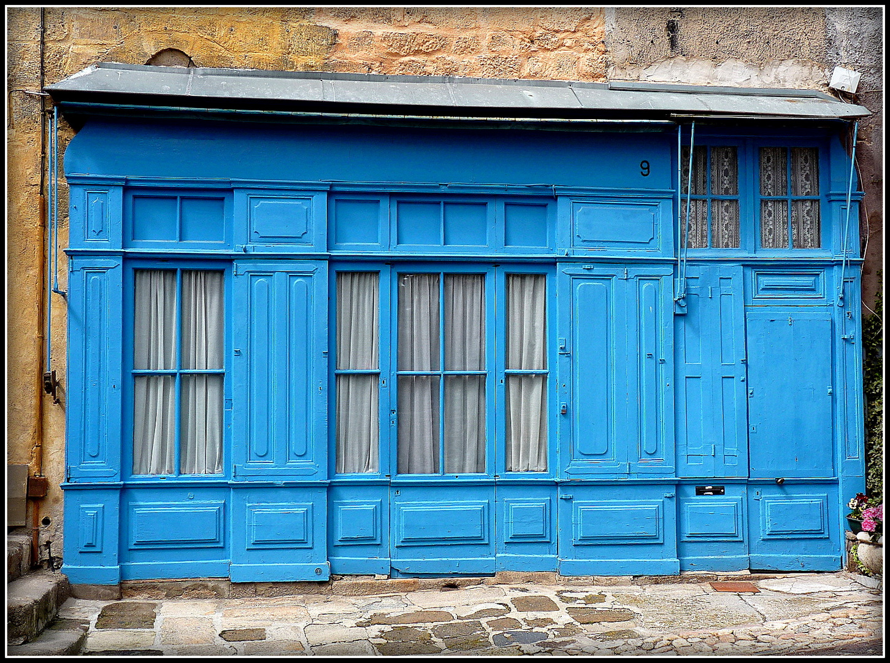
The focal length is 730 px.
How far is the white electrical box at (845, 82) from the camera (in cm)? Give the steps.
Edges: (830, 76), (858, 84)
Physical size ≈ 26.1 cm
Size in pixels = √((858 − 830)² + (84 − 76)²) = 29 px
Distance from the camera = focal length × physical size / size in pixels = 730 × 26.1 / 29 = 657.0 cm
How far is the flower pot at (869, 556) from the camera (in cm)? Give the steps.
Edges: (871, 542), (871, 572)
Physical size ≈ 24.0 cm
Size in pixels = 572 − 542 = 30 px
Distance from the camera = focal length × physical size / size in pixels = 730 × 24.0 / 30 = 584.0 cm
